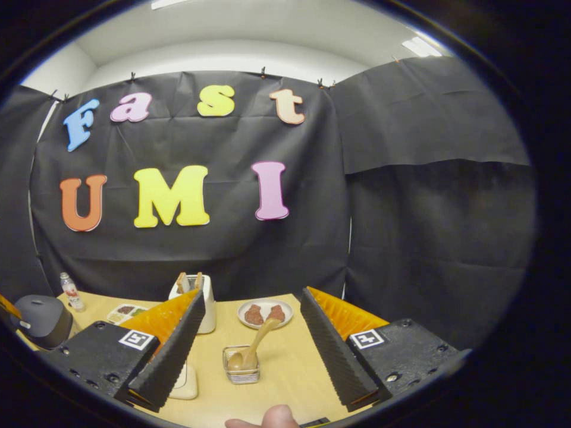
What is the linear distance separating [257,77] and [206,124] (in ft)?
1.965

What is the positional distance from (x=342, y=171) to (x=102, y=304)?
147.4cm

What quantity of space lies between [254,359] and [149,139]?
1065 mm

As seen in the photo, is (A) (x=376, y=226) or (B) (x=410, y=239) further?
(A) (x=376, y=226)

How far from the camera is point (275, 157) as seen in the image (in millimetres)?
974

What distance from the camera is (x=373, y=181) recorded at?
94.4cm

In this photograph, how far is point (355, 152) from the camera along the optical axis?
1.041m

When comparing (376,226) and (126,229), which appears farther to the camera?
(376,226)

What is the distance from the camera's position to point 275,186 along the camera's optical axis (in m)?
0.951

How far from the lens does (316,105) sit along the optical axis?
1.093 metres

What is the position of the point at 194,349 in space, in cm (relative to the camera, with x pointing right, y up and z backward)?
(-23.5, -44.5, -37.2)

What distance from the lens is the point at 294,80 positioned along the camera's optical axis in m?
1.092

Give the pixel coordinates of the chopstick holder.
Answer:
(242,368)

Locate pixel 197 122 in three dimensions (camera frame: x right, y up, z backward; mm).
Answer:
(-431, 549, -818)

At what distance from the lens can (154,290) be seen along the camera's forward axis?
683 millimetres

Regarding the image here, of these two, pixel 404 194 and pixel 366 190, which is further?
pixel 366 190

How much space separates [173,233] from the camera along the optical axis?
0.756 m

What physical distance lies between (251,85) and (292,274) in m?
1.328
